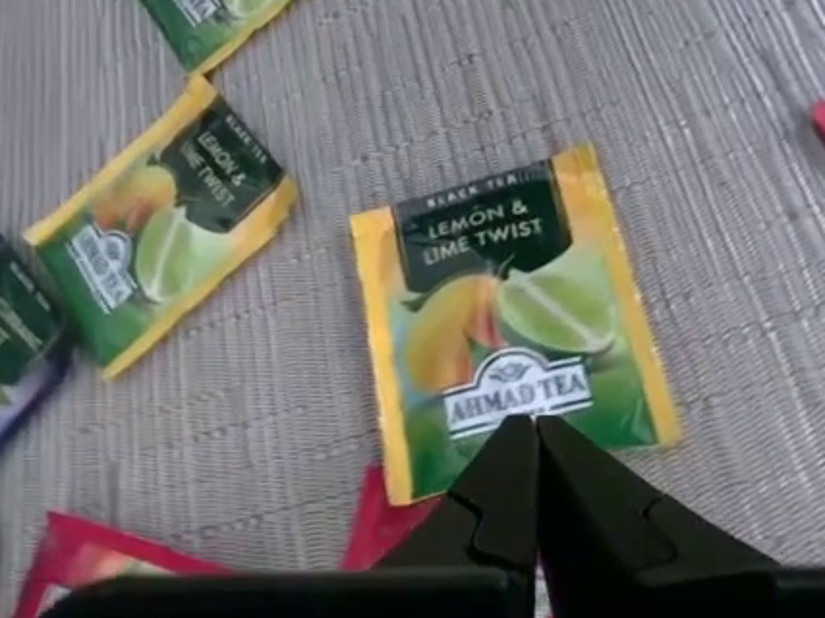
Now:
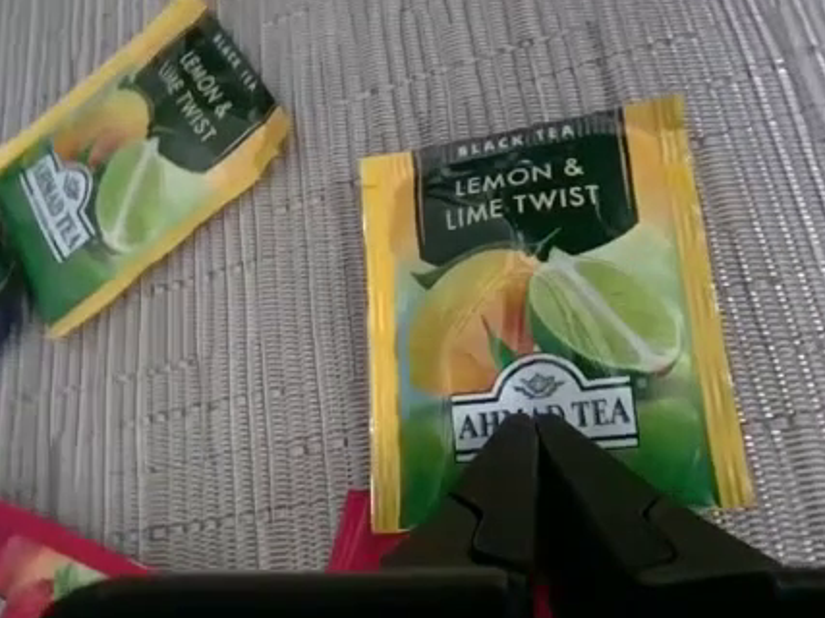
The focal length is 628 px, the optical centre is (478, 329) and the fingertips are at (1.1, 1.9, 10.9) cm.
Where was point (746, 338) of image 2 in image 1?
[669, 341]
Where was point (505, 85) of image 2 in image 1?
[471, 150]
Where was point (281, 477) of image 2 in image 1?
[308, 478]
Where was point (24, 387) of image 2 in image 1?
[81, 421]
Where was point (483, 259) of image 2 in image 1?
[458, 284]
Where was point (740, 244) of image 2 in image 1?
[661, 268]
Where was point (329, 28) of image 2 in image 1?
[323, 107]
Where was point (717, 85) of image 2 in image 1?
[638, 144]
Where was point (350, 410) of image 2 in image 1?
[363, 419]
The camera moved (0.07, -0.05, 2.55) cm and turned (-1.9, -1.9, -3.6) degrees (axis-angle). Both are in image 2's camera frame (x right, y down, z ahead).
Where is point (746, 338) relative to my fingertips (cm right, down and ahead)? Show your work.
Same point in image 1: (669, 341)
Lens distortion: small
With the camera's turn undone = (669, 341) rotated by (1.9, 1.9, 3.6) degrees = (691, 333)
Disparity in x = 691 - 746 = -55 px
Pixels from centre = 691 - 478 = 213 px
Depth = (focal length * move right - pixels from centre * move ahead) / disparity = (628 * 0.07 - 213 * 2.55) / (-55) = (43.96 - 543.15) / (-55) = -499.19 / (-55) = 9.1 cm
Right of the camera = (x - centre x) * depth / focal length = (746 - 478) * 9.1 / 628 = 3.9 cm
Down from the camera = (y - centre y) * depth / focal length = (338 - 329) * 9.1 / 628 = 0.1 cm
From the fingertips = (right, down, depth) - fingertips = (3.9, 0.1, 9.1) - (1.1, 1.9, 10.9) = (2.8, -1.8, -1.8) cm
Is that point where the fingertips would close? no
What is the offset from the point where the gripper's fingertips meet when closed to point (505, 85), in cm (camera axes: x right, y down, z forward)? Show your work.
Same point in image 1: (471, 150)
Lens distortion: small
With the camera's turn undone = (471, 150) rotated by (1.9, 1.9, 3.6) degrees = (504, 128)
Disparity in y = 128 - 85 = 43 px
Pixels from centre = 128 - 329 = -201 px
Depth = (focal length * move down - pixels from centre * move ahead) / disparity = (628 * (-0.05) - (-201) * 2.55) / 43 = (-31.4 - (-512.55)) / 43 = 481.15 / 43 = 11.2 cm
Right of the camera = (x - centre x) * depth / focal length = (505 - 478) * 11.2 / 628 = 0.5 cm
Down from the camera = (y - centre y) * depth / focal length = (85 - 329) * 11.2 / 628 = -4.4 cm
From the fingertips = (right, down, depth) - fingertips = (0.5, -4.4, 11.2) - (1.1, 1.9, 10.9) = (-0.6, -6.3, 0.3) cm
Is that point where the fingertips would close? no
